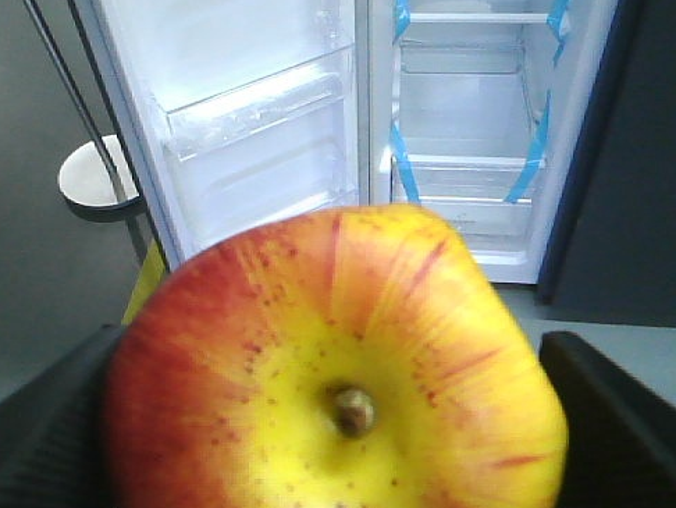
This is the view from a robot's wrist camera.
deeper of the spot at pixel (280, 109) and the spot at pixel (111, 256):
The spot at pixel (111, 256).
the spot at pixel (138, 372) camera distance:
10.0 cm.
deeper object, the spot at pixel (86, 383) vs the spot at pixel (543, 6):
The spot at pixel (543, 6).
the spot at pixel (41, 128) distance from lens:
199.9 cm.
the spot at pixel (169, 329) distance from lens:
10.2 cm.
point-to-point distance the spot at pixel (280, 109)–the spot at pixel (138, 372):
84.8 cm.
